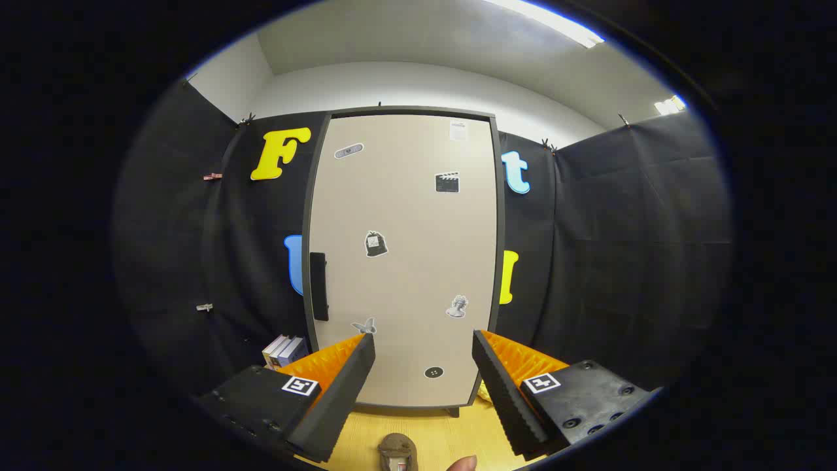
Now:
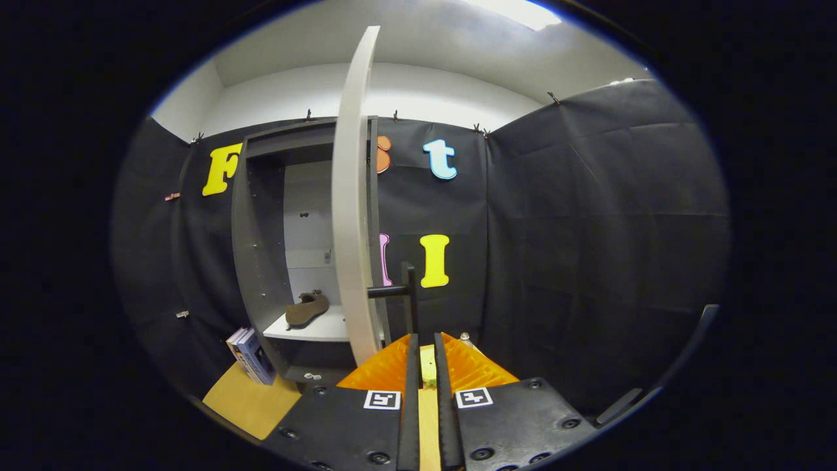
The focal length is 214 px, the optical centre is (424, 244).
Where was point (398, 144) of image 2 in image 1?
hidden
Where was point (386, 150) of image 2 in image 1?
hidden
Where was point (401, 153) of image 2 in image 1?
hidden
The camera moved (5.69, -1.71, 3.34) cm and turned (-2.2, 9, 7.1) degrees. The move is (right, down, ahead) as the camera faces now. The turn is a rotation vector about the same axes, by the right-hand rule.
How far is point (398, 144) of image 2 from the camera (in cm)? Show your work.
Match in image 1: hidden, so can't triangulate
Depth ≈ 109.1 cm
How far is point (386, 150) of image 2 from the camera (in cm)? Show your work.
Match in image 1: hidden, so can't triangulate
Depth ≈ 106.3 cm
